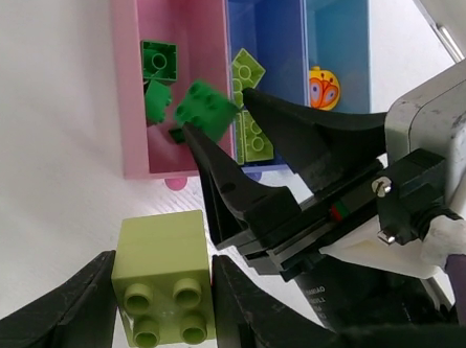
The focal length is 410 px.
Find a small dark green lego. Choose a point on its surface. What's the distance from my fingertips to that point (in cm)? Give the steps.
Where the fingertips would meet: at (163, 262), depth: about 14.9 cm
Small dark green lego: at (159, 54), depth: about 34.4 cm
Forward = object depth - fingertip depth = 34.4 - 14.9 = 19.5 cm
Right of the fingertips: about -1.1 cm
Down from the fingertips: about -15.4 cm
Straight-line distance = sqrt(forward^2 + right^2 + down^2) = sqrt(19.5^2 + (-1.1)^2 + (-15.4)^2) = 24.9 cm
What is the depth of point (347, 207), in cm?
16.6
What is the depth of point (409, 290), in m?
0.180
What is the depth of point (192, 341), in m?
0.135
